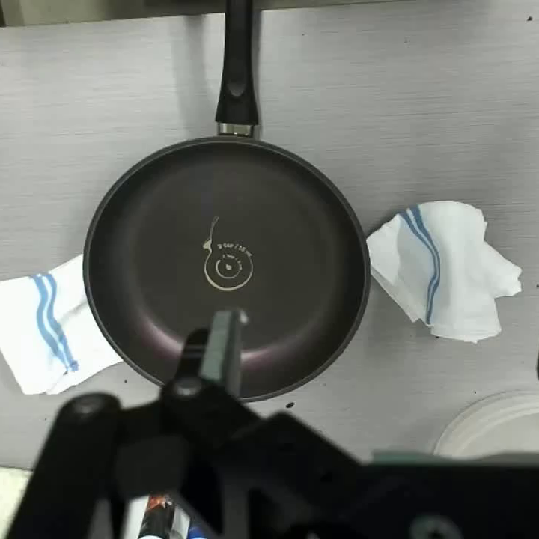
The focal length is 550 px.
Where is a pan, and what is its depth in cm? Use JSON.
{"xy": [226, 229], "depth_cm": 63.9}
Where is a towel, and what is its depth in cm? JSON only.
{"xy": [442, 272], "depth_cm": 65.5}
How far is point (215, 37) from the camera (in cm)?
56.8
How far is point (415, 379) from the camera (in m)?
0.71
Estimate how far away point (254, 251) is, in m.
0.65
